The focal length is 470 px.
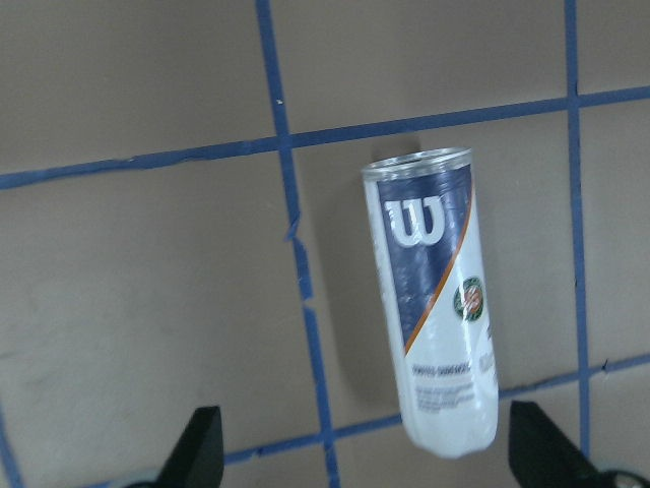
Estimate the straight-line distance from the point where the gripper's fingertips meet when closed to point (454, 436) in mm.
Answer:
193

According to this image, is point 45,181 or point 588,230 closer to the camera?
point 45,181

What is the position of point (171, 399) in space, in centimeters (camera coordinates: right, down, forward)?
(-12.3, 12.1, 35.9)

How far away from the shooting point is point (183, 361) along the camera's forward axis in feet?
1.168

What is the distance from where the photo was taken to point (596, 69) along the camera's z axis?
37.3 cm

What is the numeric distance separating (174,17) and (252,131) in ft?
0.293

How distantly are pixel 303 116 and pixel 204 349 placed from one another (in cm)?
18.9

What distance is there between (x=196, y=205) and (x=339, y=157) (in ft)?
0.362

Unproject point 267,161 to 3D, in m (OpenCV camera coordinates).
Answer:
(-0.046, -0.058, 0.341)

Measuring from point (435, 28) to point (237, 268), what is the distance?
0.755ft

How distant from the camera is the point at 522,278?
15.53 inches

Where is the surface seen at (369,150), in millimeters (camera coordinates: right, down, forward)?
(29, -68, 353)

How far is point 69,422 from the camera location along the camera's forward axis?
1.144 ft

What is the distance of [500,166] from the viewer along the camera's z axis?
14.70 inches

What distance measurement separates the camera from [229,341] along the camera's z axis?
0.360 m

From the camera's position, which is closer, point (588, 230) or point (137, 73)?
point (137, 73)

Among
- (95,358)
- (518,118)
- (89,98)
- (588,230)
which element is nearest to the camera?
(89,98)

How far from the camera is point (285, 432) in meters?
0.381

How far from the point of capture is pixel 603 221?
398 mm

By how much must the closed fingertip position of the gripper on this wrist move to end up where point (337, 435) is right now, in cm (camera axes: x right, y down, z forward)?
(-0.5, 10.2, 23.1)

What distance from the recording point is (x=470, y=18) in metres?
0.349

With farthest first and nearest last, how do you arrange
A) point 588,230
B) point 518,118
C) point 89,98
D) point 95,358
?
point 588,230 > point 518,118 > point 95,358 > point 89,98

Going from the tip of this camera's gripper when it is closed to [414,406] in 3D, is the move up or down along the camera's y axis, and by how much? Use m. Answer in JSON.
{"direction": "down", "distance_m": 0.056}

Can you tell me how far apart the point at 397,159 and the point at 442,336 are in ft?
0.442

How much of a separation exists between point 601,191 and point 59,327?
0.438 metres

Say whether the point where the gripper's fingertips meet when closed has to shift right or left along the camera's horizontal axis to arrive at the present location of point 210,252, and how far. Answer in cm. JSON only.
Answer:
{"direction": "left", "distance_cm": 9.9}

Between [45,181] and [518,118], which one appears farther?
[518,118]
